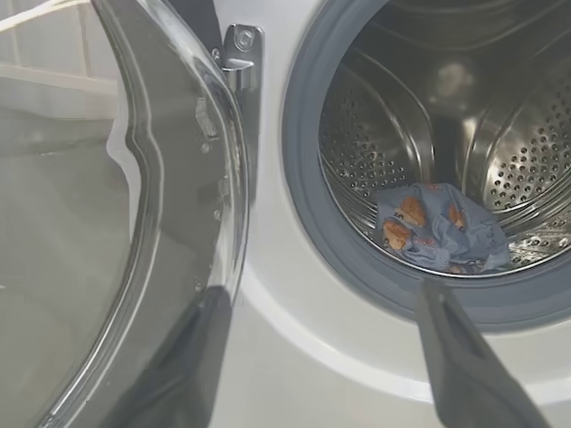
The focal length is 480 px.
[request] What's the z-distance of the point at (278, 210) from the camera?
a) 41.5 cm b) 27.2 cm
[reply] a)
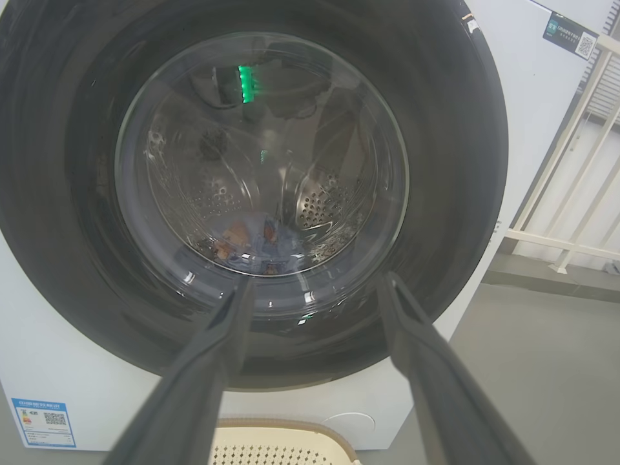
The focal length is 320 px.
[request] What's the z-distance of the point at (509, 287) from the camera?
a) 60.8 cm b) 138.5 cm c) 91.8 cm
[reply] b)
